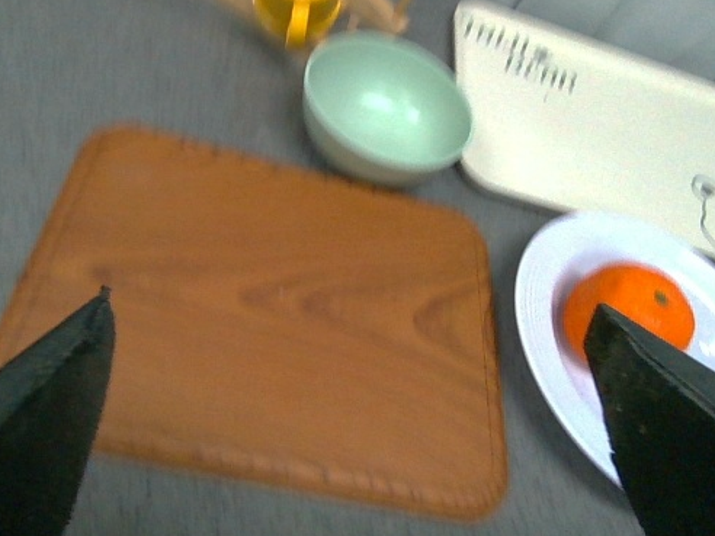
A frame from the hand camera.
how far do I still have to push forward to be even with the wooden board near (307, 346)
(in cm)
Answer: 18.4 centimeters
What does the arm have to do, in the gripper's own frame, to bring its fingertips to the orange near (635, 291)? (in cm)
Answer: Right 21.4 centimeters, down 16.4 centimeters and forward 21.9 centimeters
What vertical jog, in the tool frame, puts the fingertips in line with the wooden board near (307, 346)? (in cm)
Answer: Down 17.7 centimeters
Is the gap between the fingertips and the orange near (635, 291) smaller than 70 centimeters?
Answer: Yep
